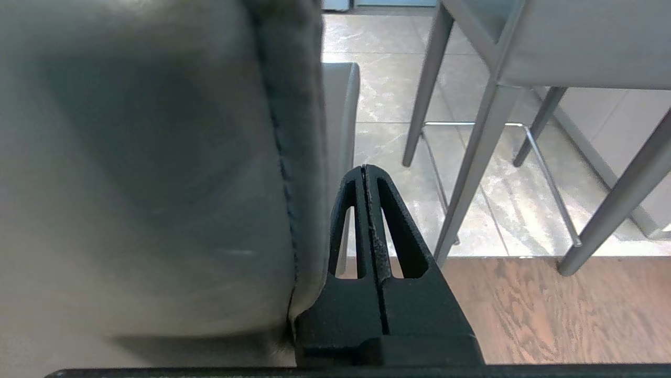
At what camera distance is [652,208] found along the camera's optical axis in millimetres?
915

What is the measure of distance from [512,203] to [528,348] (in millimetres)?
460

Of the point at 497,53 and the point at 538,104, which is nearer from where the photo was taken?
the point at 497,53

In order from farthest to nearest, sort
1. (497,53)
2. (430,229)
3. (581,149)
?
(581,149)
(430,229)
(497,53)

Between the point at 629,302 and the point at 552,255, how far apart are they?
199 mm

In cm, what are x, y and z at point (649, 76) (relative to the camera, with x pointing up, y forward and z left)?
(17.0, 50.9, -47.5)

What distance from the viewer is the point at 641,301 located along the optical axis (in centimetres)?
87.3

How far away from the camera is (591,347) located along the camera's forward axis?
789 mm

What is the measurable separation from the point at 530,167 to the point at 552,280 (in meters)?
0.458

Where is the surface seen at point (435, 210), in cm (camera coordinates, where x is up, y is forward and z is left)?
(-6.8, 106.1, -31.4)

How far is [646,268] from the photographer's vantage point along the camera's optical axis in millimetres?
941

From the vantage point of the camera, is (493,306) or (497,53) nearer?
(497,53)

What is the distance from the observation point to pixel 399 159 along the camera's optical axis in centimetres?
121.5

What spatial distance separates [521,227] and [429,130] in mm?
505

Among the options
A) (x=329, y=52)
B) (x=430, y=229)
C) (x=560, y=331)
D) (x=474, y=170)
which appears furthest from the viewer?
(x=329, y=52)

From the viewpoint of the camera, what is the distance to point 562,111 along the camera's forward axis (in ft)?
4.241

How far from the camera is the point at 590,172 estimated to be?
1.195m

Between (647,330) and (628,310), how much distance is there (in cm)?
5.2

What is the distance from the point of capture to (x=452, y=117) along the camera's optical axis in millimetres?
1409

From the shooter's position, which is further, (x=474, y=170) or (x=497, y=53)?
(x=474, y=170)

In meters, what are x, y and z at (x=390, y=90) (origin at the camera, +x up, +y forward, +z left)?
(0.448, 1.535, -0.249)

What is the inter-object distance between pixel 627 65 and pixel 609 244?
0.710 meters

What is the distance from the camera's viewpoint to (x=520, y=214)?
1.058m
